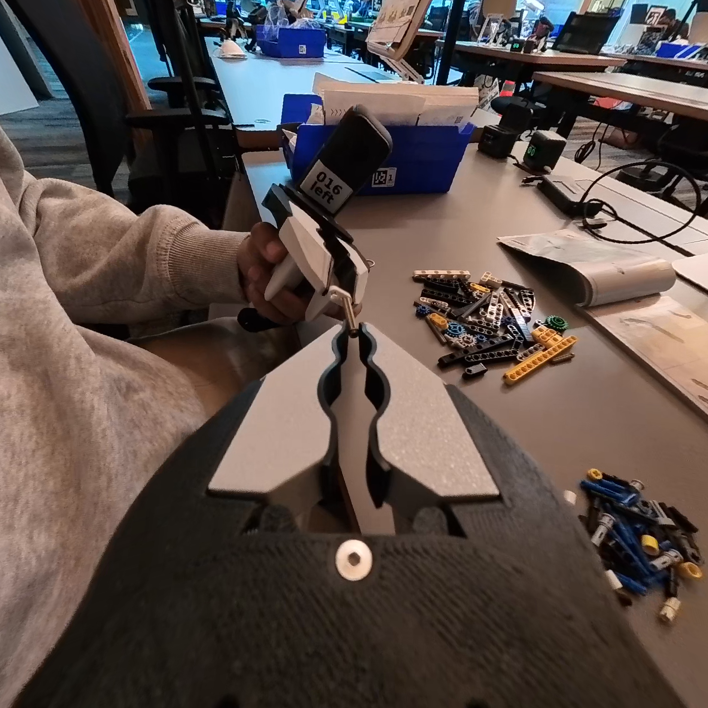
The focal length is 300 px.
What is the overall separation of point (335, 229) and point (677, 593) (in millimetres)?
321

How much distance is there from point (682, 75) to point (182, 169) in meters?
4.961

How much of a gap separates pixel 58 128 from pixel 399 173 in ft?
13.102

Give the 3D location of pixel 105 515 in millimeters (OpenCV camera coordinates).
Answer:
(-110, 72, 135)

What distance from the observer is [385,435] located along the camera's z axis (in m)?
0.077

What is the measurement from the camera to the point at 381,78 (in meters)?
1.157

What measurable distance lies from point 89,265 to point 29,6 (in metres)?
0.838

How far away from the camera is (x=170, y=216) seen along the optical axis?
28.8 cm

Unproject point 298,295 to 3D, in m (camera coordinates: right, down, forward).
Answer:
(-0.047, -0.050, 0.252)

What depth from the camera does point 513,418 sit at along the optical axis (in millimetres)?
247

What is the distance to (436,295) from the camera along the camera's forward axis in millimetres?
336

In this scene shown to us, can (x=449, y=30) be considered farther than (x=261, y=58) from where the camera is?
No

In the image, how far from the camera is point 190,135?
1.006 m

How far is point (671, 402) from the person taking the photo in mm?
267

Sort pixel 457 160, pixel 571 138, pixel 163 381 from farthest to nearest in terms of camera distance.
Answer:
1. pixel 571 138
2. pixel 457 160
3. pixel 163 381

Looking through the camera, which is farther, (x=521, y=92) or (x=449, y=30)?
(x=521, y=92)

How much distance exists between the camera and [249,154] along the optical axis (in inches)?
24.53

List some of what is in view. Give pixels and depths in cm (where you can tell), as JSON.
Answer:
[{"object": "instruction booklet", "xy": [598, 265], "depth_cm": 34.5}, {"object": "short tan pin", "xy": [351, 319]}, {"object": "blue bin", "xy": [404, 160], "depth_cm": 48.4}, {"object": "grey table", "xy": [521, 420], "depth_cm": 24.6}, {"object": "connector", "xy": [337, 291], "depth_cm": 16.2}]
